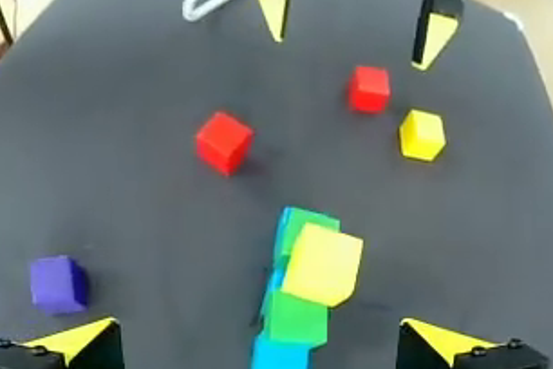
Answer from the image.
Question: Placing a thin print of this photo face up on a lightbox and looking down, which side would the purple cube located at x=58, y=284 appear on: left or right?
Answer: left

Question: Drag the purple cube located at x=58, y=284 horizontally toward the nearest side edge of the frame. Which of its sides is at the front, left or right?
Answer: left

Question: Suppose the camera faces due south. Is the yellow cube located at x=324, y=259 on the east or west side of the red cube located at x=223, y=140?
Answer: west

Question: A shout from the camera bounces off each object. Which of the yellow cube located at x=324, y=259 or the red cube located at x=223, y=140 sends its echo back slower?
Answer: the red cube

